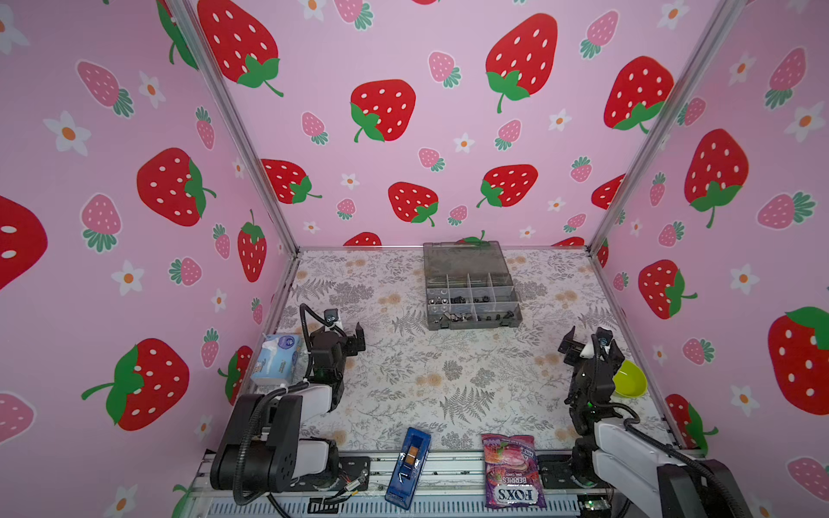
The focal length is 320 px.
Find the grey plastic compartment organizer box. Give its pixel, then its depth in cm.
(470, 285), 115.2 cm
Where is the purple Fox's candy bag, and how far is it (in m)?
(514, 479), 0.722 m
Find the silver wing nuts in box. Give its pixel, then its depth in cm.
(455, 317), 102.3 cm
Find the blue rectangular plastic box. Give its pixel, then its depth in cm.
(408, 465), 71.8 cm
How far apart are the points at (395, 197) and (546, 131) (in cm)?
51.7
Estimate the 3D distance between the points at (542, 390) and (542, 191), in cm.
64.8
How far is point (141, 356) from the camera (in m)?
0.60
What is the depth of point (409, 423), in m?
0.83
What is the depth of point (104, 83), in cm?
54.2
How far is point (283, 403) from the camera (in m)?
0.47
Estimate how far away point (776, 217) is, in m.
0.61
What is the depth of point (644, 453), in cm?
50.9
